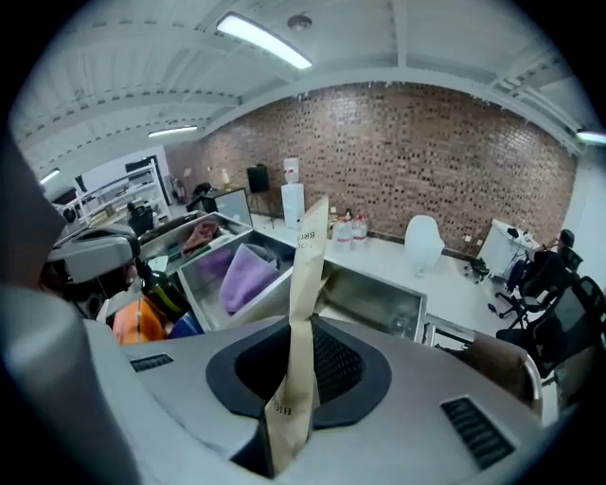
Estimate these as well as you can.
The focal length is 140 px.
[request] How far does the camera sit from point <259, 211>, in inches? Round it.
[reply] 179 in from the camera.
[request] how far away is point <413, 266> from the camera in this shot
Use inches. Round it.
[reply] About 83 in from the camera.
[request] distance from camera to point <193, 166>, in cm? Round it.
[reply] The camera is 561 cm from point <193, 166>.
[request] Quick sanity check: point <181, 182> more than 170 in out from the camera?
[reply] Yes
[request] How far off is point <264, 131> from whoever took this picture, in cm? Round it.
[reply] 306 cm or so.
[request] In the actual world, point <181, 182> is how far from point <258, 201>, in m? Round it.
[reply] Around 5.58 m.
